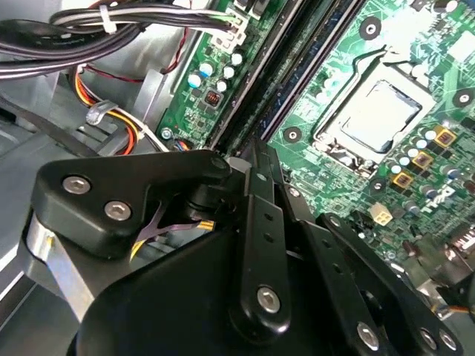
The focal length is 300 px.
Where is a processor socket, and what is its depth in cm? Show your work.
Pixel: (383, 103)
Edge pixels: (344, 165), (407, 63)
Size in pixels = √((407 - 344)² + (165 - 63)²) = 120 px
Real size ≈ 7.2 cm
Depth = focal length · real size / size in pixels = 300 · 7.2 / 120 = 18.0 cm
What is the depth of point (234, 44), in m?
0.152
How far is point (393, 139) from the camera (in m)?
0.190
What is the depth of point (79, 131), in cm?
21.1
